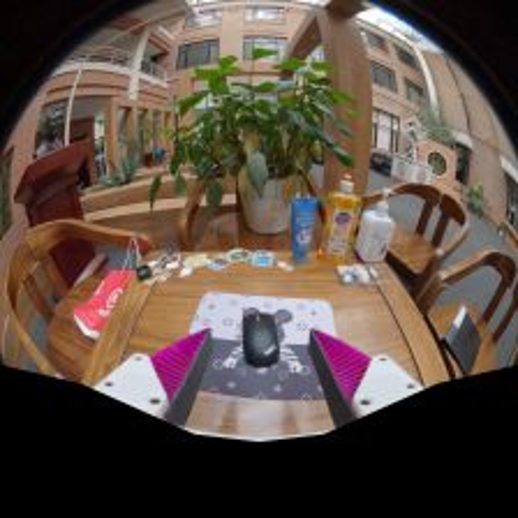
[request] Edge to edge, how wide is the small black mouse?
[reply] Around 4.8 centimeters.
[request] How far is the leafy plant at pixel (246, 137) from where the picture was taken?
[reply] Around 69.1 centimeters.
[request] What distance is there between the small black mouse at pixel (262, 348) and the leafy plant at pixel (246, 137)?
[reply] Around 73.5 centimeters.
